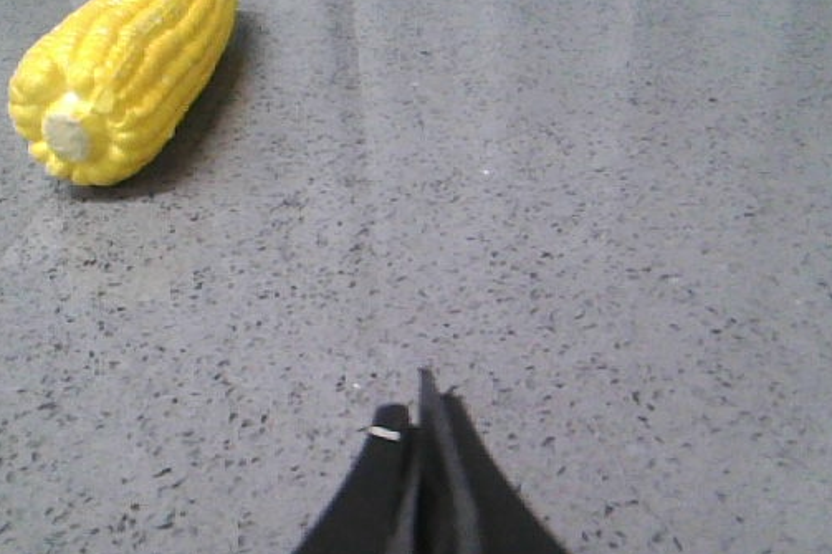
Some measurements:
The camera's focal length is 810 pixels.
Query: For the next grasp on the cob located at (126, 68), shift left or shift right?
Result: left
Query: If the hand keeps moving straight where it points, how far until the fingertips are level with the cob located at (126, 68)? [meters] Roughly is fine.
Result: 0.16 m
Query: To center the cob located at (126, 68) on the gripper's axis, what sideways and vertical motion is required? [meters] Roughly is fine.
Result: left 0.09 m, up 0.03 m
